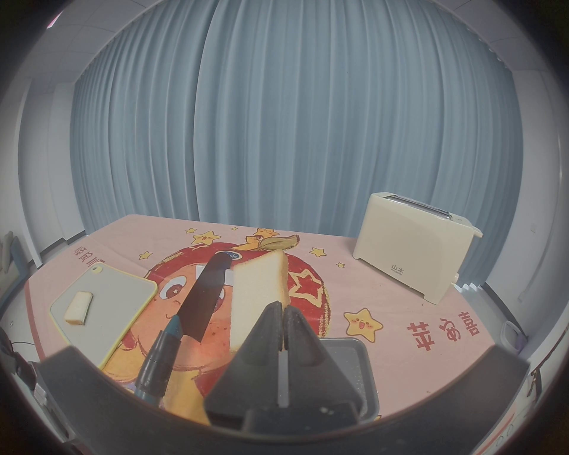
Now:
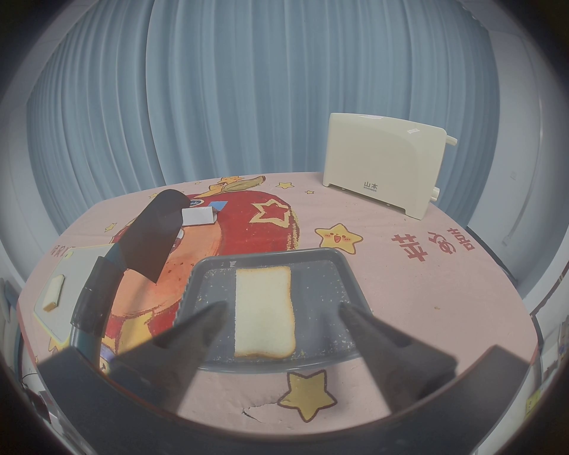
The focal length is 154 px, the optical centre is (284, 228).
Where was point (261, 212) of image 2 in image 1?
[297, 285]
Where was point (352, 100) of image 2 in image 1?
[385, 157]
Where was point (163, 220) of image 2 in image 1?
[211, 285]
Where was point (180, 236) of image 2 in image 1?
[221, 296]
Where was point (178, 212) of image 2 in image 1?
[222, 272]
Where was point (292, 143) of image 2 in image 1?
[324, 194]
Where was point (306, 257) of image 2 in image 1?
[335, 344]
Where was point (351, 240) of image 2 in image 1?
[373, 327]
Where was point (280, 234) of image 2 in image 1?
[313, 314]
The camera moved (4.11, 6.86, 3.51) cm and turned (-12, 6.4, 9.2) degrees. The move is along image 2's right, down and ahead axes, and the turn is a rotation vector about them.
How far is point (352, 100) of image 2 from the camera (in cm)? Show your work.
Same point in image 1: (385, 157)
Lens distortion: too large to triangulate
Depth ≈ 65.3 cm
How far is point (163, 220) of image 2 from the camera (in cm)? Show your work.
Same point in image 1: (211, 285)
Lens distortion: too large to triangulate
Depth ≈ 17.2 cm
